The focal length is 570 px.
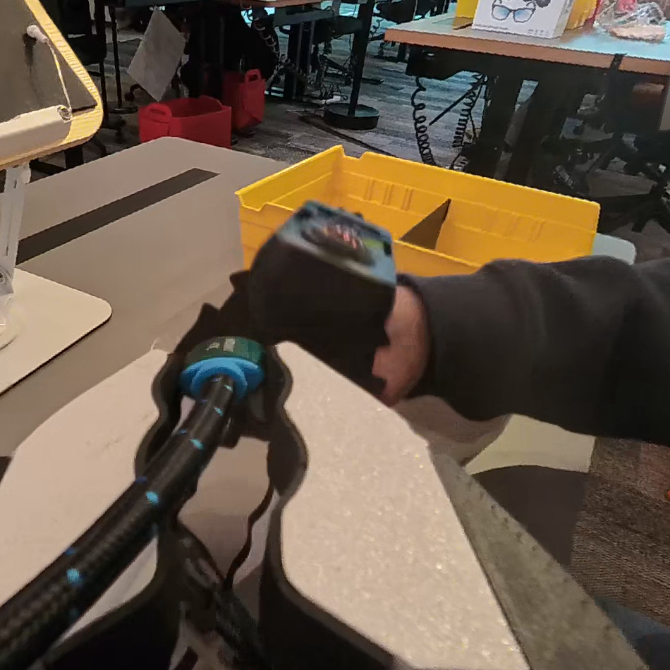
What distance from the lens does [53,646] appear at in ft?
0.182

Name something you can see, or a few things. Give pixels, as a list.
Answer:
- braided cable [56, 587]

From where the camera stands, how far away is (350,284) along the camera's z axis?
172 millimetres

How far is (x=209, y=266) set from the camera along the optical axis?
640mm

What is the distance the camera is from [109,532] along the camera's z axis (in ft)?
0.229

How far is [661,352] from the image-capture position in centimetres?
33.7

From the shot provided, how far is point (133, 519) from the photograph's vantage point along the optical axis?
7.3 cm
